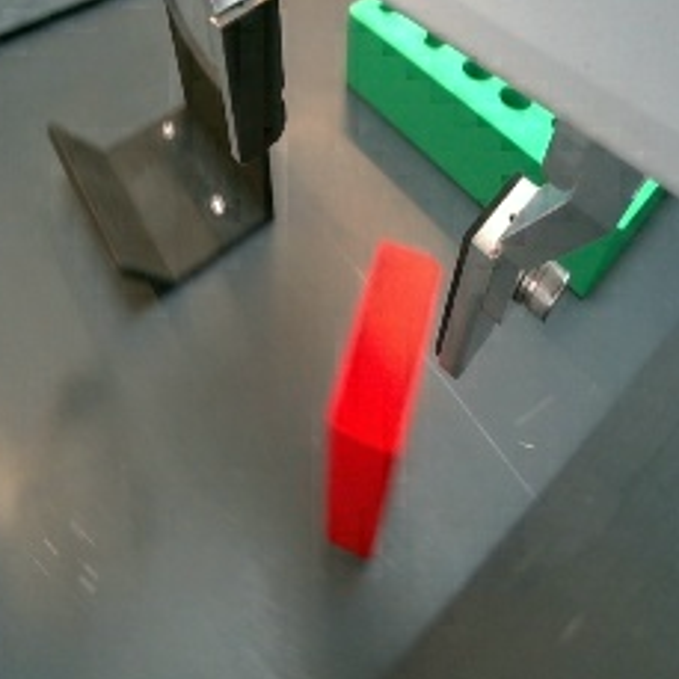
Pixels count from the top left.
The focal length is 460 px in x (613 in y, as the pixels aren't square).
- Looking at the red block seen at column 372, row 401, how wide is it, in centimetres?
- around 2.5 centimetres
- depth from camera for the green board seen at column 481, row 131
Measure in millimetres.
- around 304 millimetres
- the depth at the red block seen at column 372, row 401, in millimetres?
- around 153 millimetres
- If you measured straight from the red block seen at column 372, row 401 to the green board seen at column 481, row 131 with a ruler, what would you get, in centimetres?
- around 20.7 centimetres
